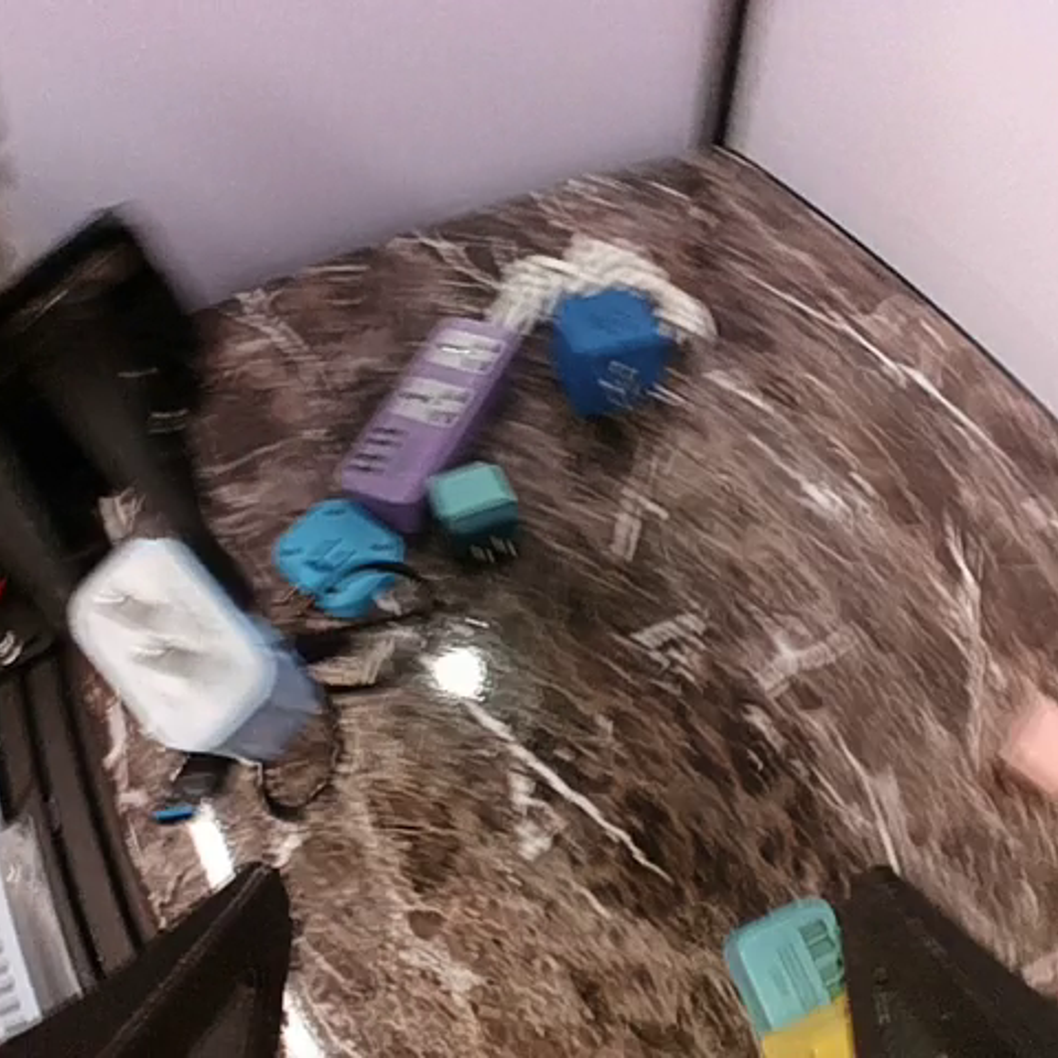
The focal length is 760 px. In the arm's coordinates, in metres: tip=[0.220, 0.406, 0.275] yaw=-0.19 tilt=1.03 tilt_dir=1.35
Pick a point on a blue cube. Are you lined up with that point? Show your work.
Blue cube: pixel (611, 342)
Going straight down, the gripper lands at: (545, 958)
Gap right in the picture ≈ 0.038 m
Gap up in the picture ≈ 0.344 m
Picture right, in the arm's axes = (cos(yaw), sin(yaw)) = (cos(-0.19), sin(-0.19)) = (0.982, -0.189)
Picture up, in the arm's axes = (-sin(yaw), cos(yaw)) = (0.189, 0.982)
Move = gap right * picture right + gap up * picture up = 0.038 * (0.982, -0.189) + 0.344 * (0.189, 0.982) = (0.102, 0.331) m
Goal = tip + move = (0.220, 0.406) + (0.102, 0.331) = (0.322, 0.737) m
Distance to move = sqrt(0.102^2 + 0.331^2) = 0.346 m
Lined up (within 0.02 m)? 0.346 >= 0.02, so no
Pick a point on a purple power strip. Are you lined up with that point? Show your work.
Purple power strip: pixel (424, 428)
Going straight down, the gripper lands at: (545, 958)
Gap right in the picture ≈ -0.076 m
Gap up in the picture ≈ 0.294 m
Picture right, in the arm's axes = (cos(yaw), sin(yaw)) = (cos(-0.19), sin(-0.19)) = (0.982, -0.189)
Picture up, in the arm's axes = (-sin(yaw), cos(yaw)) = (0.189, 0.982)
Move = gap right * picture right + gap up * picture up = -0.076 * (0.982, -0.189) + 0.294 * (0.189, 0.982) = (-0.019, 0.303) m
Goal = tip + move = (0.220, 0.406) + (-0.019, 0.303) = (0.201, 0.709) m
Distance to move = sqrt((-0.019)^2 + 0.303^2) = 0.304 m
Lined up (within 0.02 m)? 0.304 >= 0.02, so no
